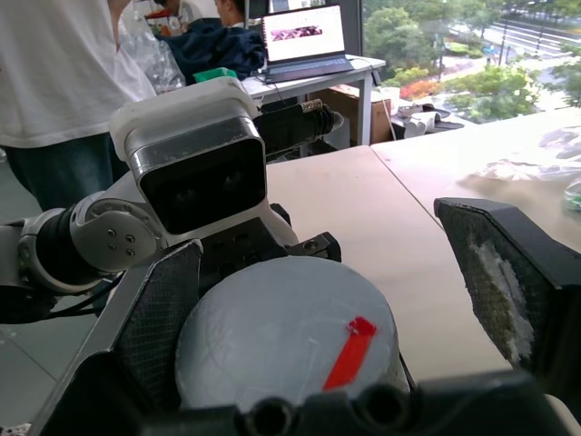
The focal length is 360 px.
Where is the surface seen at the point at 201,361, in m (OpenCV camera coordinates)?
(-0.018, 0.030, 0.074)

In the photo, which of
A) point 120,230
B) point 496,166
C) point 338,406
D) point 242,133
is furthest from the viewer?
point 496,166

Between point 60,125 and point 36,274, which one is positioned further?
point 60,125

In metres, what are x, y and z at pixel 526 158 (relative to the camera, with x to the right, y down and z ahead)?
(0.363, -0.091, 0.543)

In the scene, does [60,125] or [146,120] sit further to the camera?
[60,125]

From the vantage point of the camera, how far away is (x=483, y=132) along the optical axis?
67.6cm

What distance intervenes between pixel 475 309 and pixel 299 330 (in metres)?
0.043

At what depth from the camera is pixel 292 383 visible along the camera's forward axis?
6.8cm

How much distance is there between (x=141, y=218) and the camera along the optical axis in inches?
8.51

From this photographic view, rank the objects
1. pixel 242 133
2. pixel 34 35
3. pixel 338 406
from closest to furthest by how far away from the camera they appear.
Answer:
pixel 338 406, pixel 242 133, pixel 34 35

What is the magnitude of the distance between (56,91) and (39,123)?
8.9 centimetres

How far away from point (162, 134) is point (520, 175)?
0.521 meters

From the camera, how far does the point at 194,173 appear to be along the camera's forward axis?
0.368 ft

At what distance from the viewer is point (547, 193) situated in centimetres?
44.3

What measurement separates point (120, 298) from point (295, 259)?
0.043m

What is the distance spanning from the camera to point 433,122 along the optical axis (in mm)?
1327

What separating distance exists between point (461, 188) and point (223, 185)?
0.474 meters

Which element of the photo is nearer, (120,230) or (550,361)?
(550,361)

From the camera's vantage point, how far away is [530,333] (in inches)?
2.49

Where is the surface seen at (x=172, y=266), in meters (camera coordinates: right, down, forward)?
(-0.028, 0.012, 0.086)

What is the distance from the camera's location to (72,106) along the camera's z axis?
0.878 metres

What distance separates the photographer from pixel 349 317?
76 mm
